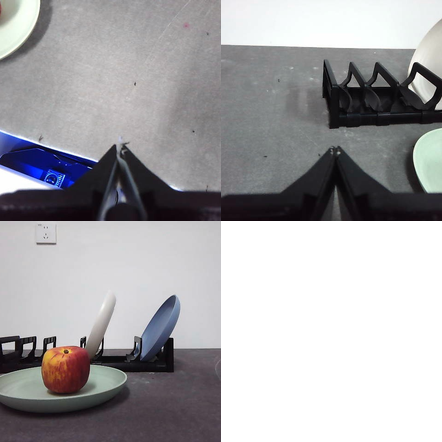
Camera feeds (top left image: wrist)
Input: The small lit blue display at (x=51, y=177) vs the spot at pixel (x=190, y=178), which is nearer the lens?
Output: spot at pixel (x=190, y=178)
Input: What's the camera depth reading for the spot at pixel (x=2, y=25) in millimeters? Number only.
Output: 350
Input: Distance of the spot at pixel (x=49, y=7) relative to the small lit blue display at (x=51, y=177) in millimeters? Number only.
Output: 702
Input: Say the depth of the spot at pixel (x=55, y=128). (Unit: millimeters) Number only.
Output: 312
